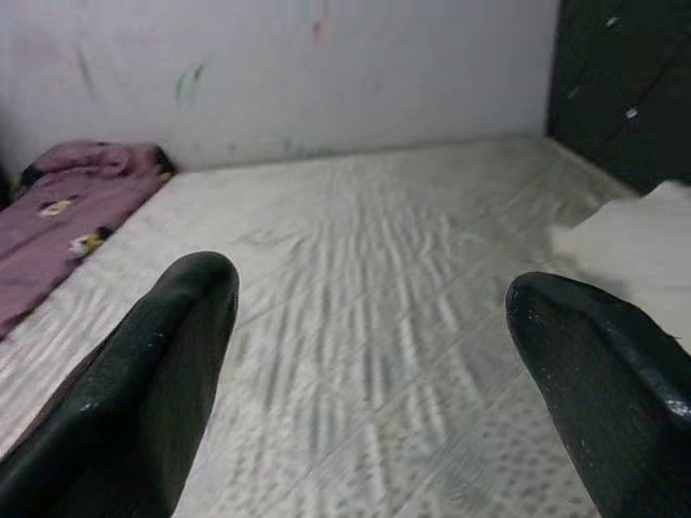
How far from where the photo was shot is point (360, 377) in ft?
2.013

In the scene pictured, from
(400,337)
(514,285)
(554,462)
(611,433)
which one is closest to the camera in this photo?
(611,433)

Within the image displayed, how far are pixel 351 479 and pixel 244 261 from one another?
547 millimetres

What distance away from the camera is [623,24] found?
982 mm

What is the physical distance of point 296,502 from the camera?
0.470 metres

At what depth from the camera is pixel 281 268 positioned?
2.911 feet

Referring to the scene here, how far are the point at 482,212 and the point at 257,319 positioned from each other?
1.878ft

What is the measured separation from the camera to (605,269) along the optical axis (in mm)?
626

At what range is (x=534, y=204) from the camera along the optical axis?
1.016 meters

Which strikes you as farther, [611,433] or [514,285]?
[514,285]

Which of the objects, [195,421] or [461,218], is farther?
[461,218]

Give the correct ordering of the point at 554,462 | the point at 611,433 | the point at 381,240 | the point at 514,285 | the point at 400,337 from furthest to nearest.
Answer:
the point at 381,240
the point at 400,337
the point at 554,462
the point at 514,285
the point at 611,433

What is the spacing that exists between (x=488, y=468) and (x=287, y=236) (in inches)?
25.99

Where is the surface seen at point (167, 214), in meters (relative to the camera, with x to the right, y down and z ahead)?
(-0.493, -0.117, 1.192)

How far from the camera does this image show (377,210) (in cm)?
107.2

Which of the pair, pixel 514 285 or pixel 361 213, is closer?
pixel 514 285

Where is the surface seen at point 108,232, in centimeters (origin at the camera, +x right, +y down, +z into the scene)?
(-61.5, -6.3, 111.6)

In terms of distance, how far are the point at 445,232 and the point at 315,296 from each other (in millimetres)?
331

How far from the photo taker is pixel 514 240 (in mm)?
891

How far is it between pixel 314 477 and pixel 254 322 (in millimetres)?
312

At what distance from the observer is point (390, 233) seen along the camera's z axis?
962 millimetres

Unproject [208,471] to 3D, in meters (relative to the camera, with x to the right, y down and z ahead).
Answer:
(-0.165, 0.252, 0.513)

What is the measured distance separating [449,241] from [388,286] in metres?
0.200
